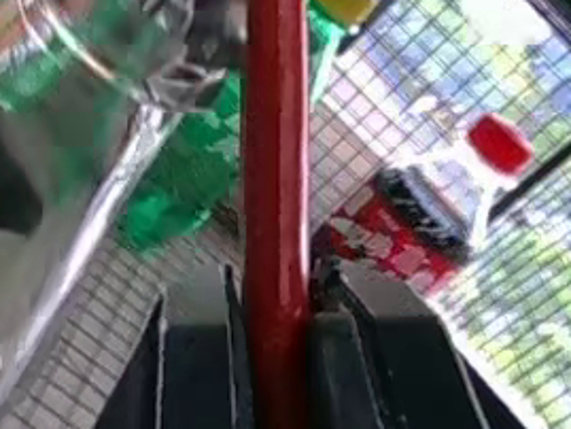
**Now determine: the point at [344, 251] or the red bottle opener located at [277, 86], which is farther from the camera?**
The point at [344, 251].

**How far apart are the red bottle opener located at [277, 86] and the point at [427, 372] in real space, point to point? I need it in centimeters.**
3.3 cm.

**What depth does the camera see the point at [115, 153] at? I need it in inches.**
4.8 in.

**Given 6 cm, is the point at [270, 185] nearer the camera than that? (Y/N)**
N.

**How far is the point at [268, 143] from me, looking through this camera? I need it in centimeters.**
8.4 cm.

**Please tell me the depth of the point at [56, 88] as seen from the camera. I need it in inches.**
4.5 in.

